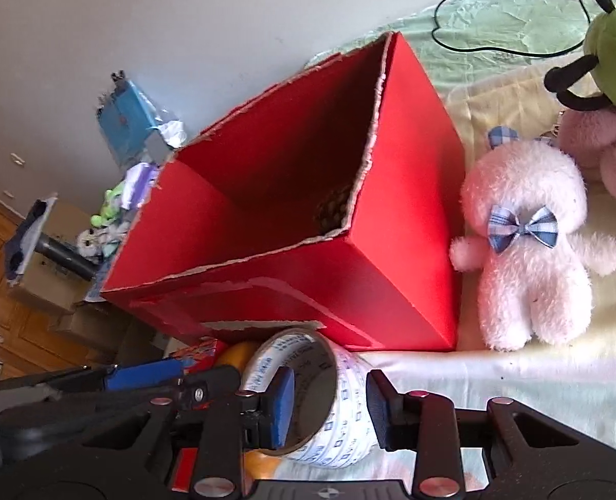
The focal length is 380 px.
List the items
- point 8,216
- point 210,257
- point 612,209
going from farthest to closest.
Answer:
1. point 8,216
2. point 210,257
3. point 612,209

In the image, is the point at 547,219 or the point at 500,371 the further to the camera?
the point at 500,371

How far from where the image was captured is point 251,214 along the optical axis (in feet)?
1.571

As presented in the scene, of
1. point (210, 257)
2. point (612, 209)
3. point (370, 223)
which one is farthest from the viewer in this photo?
point (210, 257)

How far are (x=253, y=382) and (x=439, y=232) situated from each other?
0.139m

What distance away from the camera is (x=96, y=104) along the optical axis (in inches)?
38.62

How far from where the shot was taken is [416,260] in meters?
0.181

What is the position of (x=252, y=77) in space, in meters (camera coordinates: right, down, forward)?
(-0.128, -0.391, 0.805)

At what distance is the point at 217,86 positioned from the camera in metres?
0.846

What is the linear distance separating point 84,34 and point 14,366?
6.531ft

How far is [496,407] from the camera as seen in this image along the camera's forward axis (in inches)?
3.07

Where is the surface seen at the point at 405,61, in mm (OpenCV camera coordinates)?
(60, -121, 219)

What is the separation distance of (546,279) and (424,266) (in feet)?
0.213

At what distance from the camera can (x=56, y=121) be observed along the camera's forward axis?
3.564 feet

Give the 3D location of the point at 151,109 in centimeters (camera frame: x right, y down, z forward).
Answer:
(-40.2, -36.7, 88.9)

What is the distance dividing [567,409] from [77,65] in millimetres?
1224

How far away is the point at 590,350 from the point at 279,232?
0.327 meters

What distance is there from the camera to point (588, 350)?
0.541 ft

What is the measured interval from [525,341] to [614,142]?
0.135 metres

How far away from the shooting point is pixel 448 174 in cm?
24.3

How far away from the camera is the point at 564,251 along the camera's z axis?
166mm

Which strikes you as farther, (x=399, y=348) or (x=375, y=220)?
(x=399, y=348)

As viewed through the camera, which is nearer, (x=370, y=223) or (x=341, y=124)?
(x=370, y=223)
